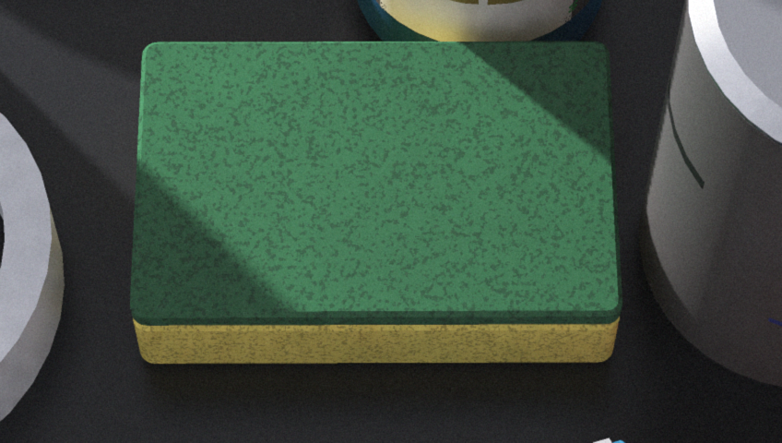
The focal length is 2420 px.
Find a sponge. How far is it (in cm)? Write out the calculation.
Location: (375, 203)
Edges: (135, 202), (616, 202)
Size in the image = 616 - 135 = 481 px
True size ~ 10.6 cm
Distance = focal length * true size / size in the image = 2420 * 10.6 / 481 = 53.3 cm
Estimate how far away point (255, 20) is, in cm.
58.7
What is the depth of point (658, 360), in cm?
54.7
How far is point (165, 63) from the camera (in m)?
0.550
